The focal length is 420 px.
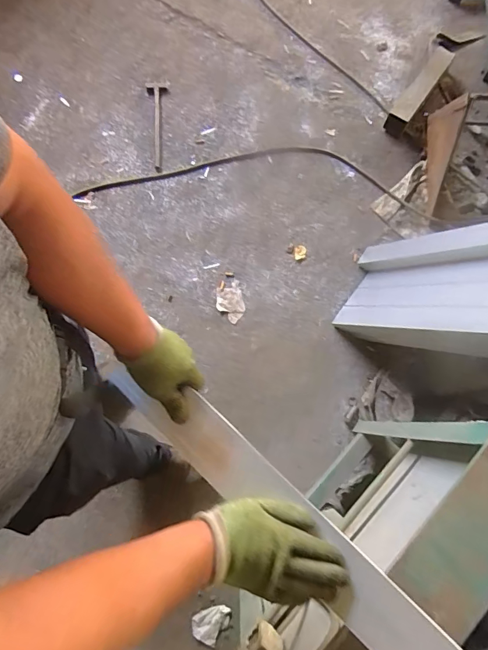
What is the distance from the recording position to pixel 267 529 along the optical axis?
0.52 m

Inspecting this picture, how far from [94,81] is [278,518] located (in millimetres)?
1681

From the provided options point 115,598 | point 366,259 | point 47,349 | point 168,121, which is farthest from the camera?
point 168,121

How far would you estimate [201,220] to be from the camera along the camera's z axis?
147.4 centimetres

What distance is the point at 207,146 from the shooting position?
152.6 centimetres

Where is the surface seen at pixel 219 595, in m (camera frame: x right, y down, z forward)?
(-0.070, 0.784, 1.221)

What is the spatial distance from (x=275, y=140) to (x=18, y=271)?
4.221 ft

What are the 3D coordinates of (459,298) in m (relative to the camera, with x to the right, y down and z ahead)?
(0.493, -0.061, 0.967)

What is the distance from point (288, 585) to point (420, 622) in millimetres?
178

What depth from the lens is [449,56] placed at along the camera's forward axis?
1.42 meters

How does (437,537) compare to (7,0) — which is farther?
(7,0)

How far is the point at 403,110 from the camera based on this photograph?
1421 mm

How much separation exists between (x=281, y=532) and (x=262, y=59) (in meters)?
1.62

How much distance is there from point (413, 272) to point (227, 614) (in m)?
1.11

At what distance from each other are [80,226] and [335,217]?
3.759 ft

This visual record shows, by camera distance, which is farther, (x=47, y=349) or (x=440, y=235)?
(x=440, y=235)

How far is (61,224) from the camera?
0.44 m

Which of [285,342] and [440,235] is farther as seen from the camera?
[285,342]

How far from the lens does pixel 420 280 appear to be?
1124 millimetres

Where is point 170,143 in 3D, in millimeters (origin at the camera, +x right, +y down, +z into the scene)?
(-264, -654, 1523)

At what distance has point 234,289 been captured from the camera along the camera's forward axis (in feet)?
4.64

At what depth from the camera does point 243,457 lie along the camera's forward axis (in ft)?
1.99

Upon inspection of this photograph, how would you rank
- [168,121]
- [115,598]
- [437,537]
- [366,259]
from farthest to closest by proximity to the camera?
[168,121] → [366,259] → [437,537] → [115,598]
